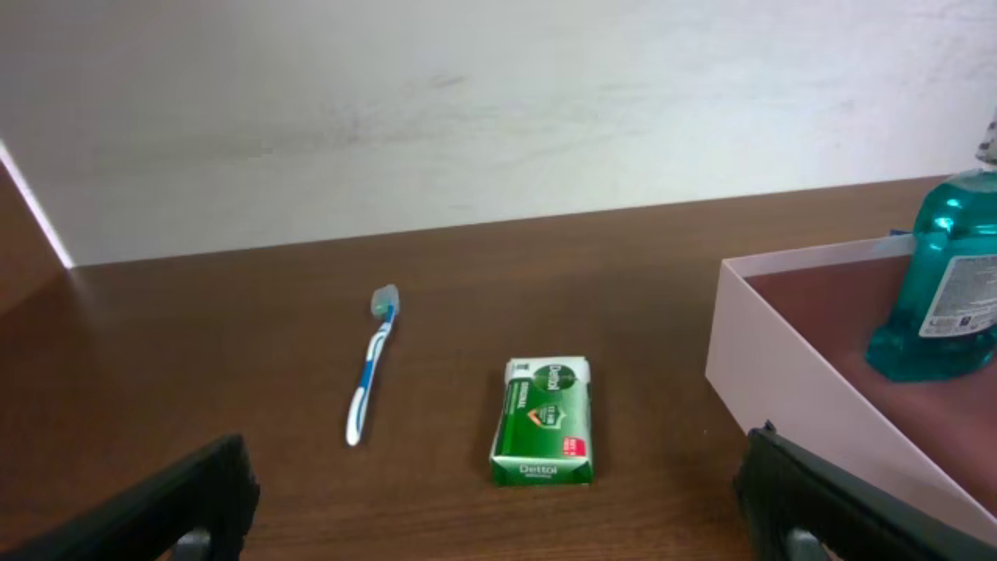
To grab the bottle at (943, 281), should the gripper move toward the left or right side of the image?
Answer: right
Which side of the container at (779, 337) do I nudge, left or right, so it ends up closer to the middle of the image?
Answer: right
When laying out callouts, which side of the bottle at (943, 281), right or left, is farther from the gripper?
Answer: right
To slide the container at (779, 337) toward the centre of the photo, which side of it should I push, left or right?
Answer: right
